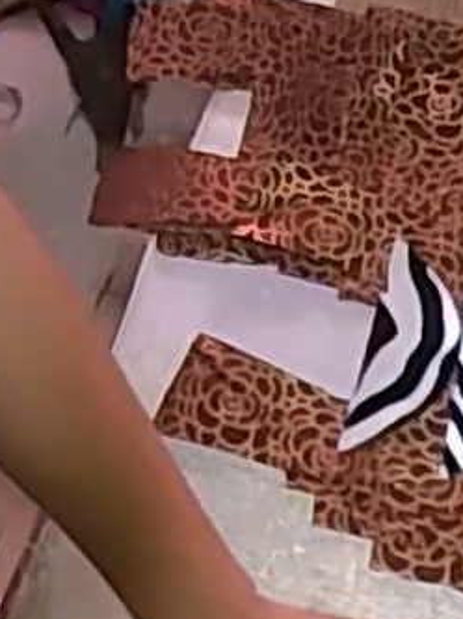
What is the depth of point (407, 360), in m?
0.579
